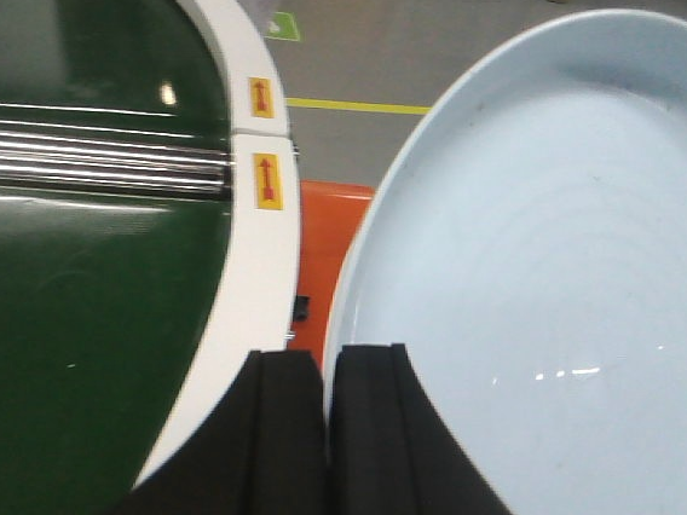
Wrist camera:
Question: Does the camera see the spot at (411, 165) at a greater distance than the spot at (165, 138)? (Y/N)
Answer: N

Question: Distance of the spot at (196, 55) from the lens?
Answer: 0.764 m

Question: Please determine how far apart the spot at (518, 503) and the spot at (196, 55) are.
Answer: 0.731 m

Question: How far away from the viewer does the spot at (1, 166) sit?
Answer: 0.541 m

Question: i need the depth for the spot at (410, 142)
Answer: 0.134 m

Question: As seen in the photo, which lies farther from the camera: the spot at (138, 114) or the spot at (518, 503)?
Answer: the spot at (138, 114)

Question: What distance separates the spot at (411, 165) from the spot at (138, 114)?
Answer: 0.586 m

